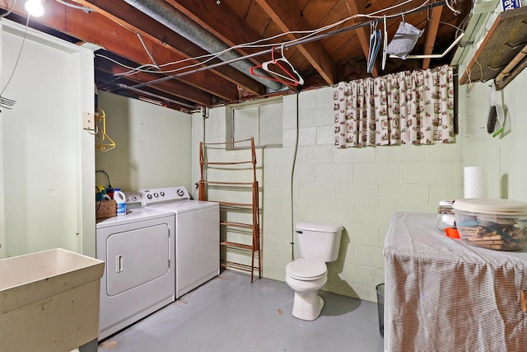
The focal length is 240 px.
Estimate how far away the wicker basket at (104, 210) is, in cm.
209.2
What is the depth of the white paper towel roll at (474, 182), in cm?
123.7
